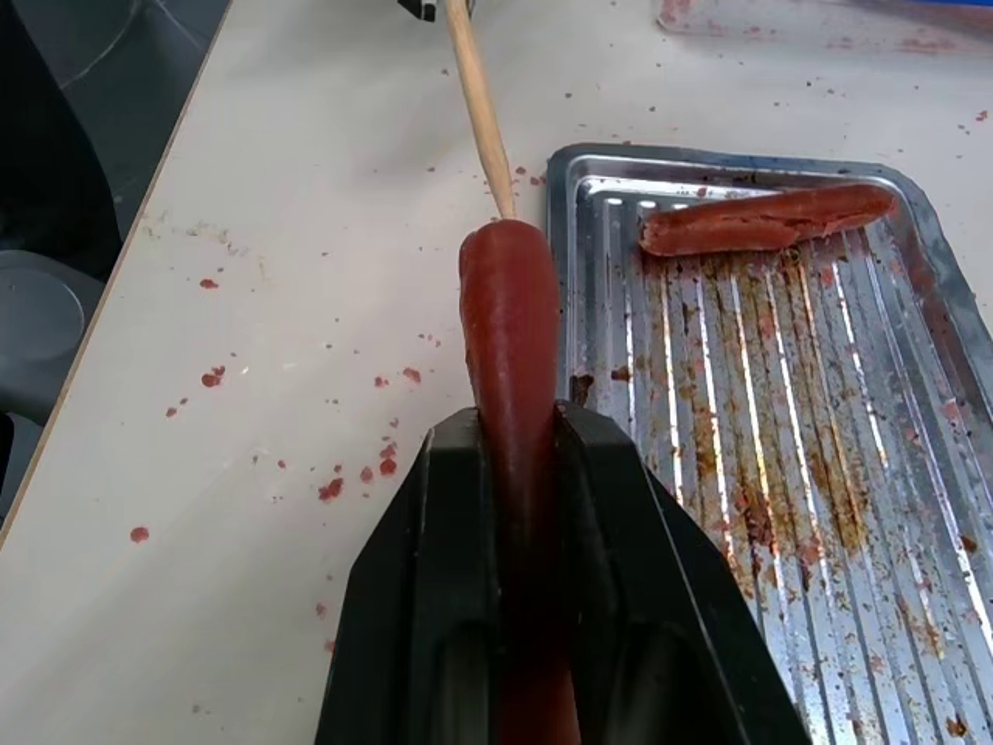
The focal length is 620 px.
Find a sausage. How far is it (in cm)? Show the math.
Pixel: (764, 224)
Edge pixels: (764, 197), (772, 251)
Apparent size = √((772 − 764)² + (251 − 197)²) = 55 px
Real size ≈ 1.8 cm
Distance = focal length × real size ÷ apparent size = 620 × 1.8 ÷ 55 = 20.3 cm
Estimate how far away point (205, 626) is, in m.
0.149
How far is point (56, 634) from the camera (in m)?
0.145
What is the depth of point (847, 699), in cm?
15.2
